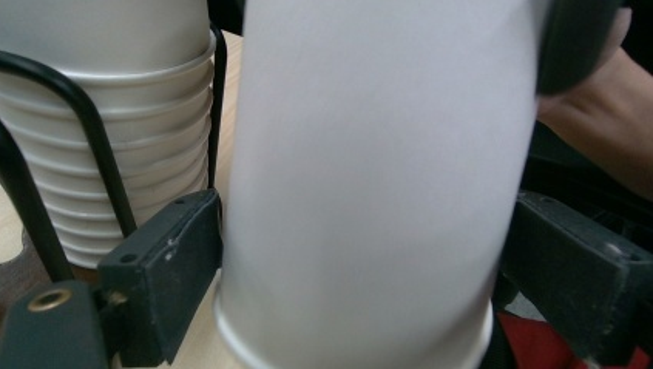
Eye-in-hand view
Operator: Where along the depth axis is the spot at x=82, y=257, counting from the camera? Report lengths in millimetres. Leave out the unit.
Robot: 173
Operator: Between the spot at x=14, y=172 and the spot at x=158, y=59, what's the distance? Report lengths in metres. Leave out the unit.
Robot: 0.057
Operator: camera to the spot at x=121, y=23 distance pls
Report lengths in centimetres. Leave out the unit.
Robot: 10.7
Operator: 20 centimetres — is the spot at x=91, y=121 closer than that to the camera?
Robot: yes
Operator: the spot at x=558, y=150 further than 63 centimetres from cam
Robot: no
